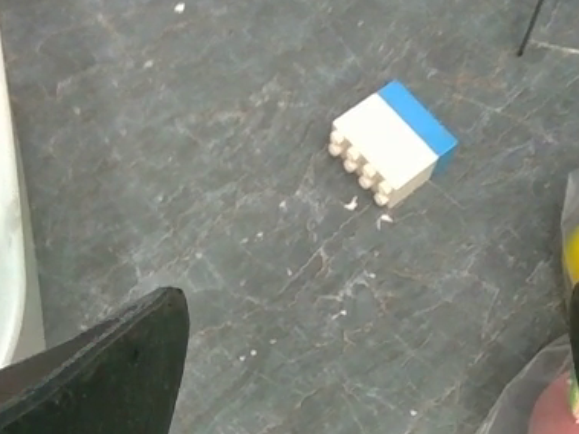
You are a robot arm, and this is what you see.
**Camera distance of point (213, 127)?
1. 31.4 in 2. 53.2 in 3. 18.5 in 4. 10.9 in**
3.

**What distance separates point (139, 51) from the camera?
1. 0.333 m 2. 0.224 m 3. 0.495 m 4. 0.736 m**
3.

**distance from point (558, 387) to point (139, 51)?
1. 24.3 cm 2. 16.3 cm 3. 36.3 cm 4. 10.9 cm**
3.

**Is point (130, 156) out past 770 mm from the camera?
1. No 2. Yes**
1.

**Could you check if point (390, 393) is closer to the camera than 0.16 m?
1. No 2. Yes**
1.

